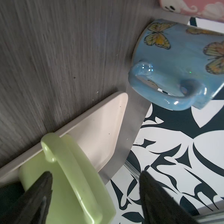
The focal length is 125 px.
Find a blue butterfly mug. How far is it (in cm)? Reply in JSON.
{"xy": [191, 64], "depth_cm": 14.4}
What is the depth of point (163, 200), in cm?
6.3
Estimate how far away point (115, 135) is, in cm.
33.7
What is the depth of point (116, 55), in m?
0.173
